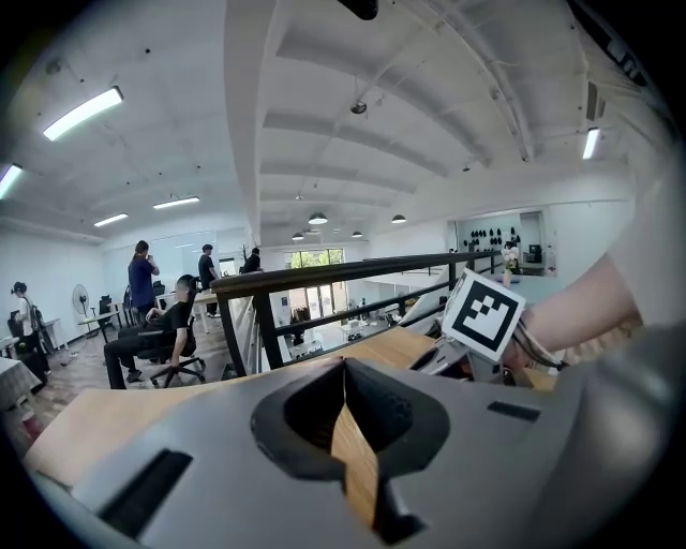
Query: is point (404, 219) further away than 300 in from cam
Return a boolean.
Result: false
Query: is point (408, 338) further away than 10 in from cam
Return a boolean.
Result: true
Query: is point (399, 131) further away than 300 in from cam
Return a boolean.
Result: false
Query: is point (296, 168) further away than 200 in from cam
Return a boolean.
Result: false
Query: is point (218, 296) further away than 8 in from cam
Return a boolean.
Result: true
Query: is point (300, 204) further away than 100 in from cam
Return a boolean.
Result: true
